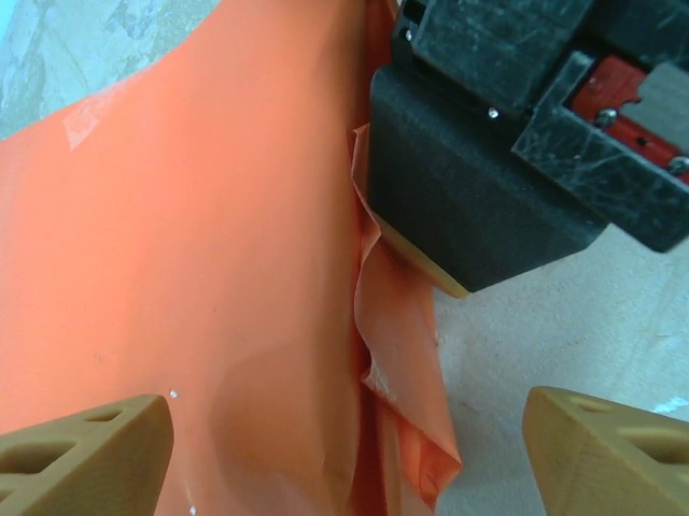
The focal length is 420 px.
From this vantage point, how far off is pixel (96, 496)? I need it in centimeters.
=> 6.9 centimeters.
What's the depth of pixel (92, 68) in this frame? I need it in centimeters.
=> 30.9 centimeters.
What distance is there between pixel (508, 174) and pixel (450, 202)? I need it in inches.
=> 0.7 inches.
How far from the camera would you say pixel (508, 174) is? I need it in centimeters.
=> 7.6 centimeters.
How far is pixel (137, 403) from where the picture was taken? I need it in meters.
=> 0.085 meters.
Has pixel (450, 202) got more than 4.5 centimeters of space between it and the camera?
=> Yes.
